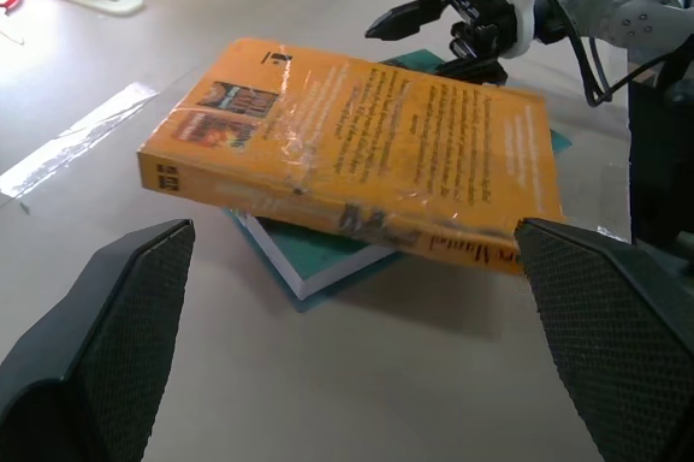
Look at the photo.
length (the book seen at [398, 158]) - 225 millimetres.
